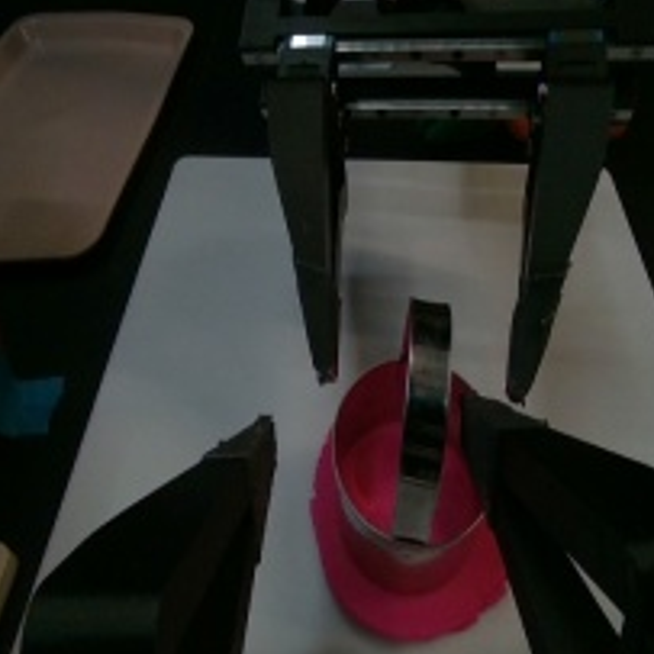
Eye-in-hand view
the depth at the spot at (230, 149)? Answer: approx. 33.1 centimetres
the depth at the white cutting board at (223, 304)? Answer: approx. 25.9 centimetres
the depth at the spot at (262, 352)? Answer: approx. 24.2 centimetres
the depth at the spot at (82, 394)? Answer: approx. 23.6 centimetres
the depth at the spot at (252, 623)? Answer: approx. 17.9 centimetres
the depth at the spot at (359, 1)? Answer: approx. 16.1 centimetres
